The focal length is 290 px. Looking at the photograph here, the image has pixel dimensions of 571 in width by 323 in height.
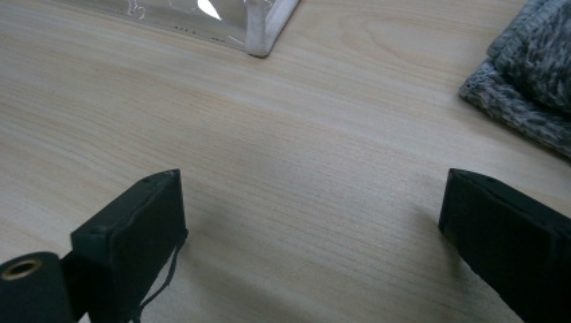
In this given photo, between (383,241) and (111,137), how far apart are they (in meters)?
0.118

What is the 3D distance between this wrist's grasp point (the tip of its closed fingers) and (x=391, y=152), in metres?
0.035

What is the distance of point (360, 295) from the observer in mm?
91

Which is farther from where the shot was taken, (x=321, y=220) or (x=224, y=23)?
(x=224, y=23)

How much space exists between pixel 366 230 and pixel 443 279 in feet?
0.090

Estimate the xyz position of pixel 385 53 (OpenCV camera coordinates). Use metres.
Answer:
(0.049, -0.052, 0.141)

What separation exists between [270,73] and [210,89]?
29 mm

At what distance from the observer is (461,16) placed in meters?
0.152

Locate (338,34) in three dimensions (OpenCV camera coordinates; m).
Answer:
(0.028, -0.065, 0.150)

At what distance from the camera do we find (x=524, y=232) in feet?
0.198

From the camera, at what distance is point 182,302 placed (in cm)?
9.3

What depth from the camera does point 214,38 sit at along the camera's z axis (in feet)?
0.503

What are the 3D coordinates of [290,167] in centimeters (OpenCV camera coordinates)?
(0.2, 0.2, 11.4)

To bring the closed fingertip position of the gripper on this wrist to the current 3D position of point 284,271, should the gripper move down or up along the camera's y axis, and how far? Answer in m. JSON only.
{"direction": "down", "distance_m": 0.030}

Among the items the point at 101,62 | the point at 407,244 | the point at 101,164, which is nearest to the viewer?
the point at 407,244

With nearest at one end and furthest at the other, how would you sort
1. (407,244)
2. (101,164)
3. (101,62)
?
(407,244) < (101,164) < (101,62)

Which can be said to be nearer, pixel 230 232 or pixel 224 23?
pixel 230 232

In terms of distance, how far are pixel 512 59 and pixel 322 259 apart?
10.0 centimetres

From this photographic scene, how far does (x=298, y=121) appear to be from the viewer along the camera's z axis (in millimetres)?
125

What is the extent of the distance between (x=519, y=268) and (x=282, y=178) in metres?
0.074

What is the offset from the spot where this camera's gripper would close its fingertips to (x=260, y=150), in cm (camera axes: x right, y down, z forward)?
(-1.9, -1.1, 0.7)

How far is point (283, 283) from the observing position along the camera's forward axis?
0.310 ft

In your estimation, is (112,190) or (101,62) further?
(101,62)

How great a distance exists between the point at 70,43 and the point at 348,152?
15.9 centimetres

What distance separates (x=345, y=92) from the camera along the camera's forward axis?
0.131m

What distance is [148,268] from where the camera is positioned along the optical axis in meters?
0.068

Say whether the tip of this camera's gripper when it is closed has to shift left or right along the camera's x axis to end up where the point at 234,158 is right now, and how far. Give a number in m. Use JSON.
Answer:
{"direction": "left", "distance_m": 0.029}
